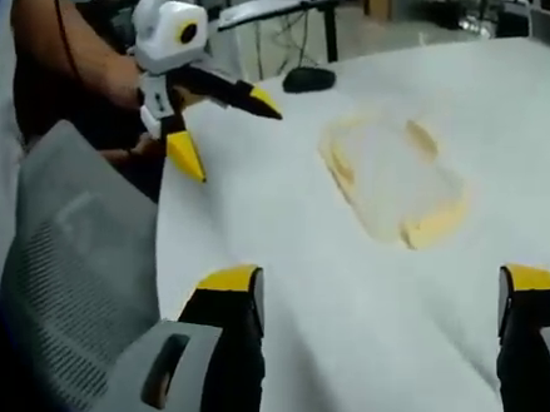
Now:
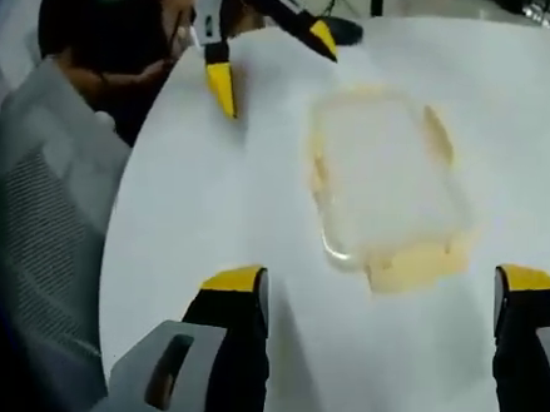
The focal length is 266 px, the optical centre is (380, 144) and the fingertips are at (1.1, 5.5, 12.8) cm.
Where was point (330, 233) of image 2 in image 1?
[363, 222]
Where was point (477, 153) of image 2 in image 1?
[457, 145]
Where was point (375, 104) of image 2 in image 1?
[367, 128]
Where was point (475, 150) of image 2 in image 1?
[455, 144]
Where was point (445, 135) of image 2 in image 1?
[428, 136]
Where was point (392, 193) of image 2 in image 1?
[402, 184]
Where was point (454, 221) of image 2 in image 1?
[448, 195]
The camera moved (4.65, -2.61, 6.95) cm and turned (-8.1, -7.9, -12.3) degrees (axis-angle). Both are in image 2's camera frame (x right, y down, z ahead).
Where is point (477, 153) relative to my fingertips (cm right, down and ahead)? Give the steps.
In image 1: (457, 145)
Lens distortion: small
Corrected for the turn = (457, 145) rotated by (8.1, 7.9, 12.3) degrees = (501, 128)
Parallax in y = 128 - 153 = -25 px
Pixels from centre = 128 - 144 = -16 px
Depth = (focal length * move down - pixels from centre * move ahead) / parallax = (266 * (-2.61) - (-16) * 6.95) / (-25) = (-694.26 - (-111.2)) / (-25) = -583.06 / (-25) = 23.3 cm
Right of the camera ~ 9.0 cm
Down from the camera ~ 0.8 cm
Offset = (right, down, depth) - fingertips = (9.0, 0.8, 23.3) - (1.1, 5.5, 12.8) = (7.9, -4.7, 10.5) cm
If I closed now, would that point be between the fingertips? no
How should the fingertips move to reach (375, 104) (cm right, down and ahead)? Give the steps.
In image 1: (367, 128)
Lens distortion: small
Corrected for the turn = (367, 128) rotated by (8.1, 7.9, 12.3) degrees = (412, 91)
Parallax in x = 412 - 375 = 37 px
Pixels from centre = 412 - 380 = 32 px
Depth = (focal length * move right - pixels from centre * move ahead) / parallax = (266 * 4.65 - 32 * 6.95) / 37 = (1236.9 - 222.4) / 37 = 1014.5 / 37 = 27.4 cm
Right of the camera = (x - centre x) * depth / focal length = (375 - 380) * 27.4 / 266 = -0.5 cm
Down from the camera = (y - centre y) * depth / focal length = (104 - 144) * 27.4 / 266 = -4.1 cm
Offset = (right, down, depth) - fingertips = (-0.5, -4.1, 27.4) - (1.1, 5.5, 12.8) = (-1.6, -9.6, 14.6) cm
If I closed now, would that point be between the fingertips? no
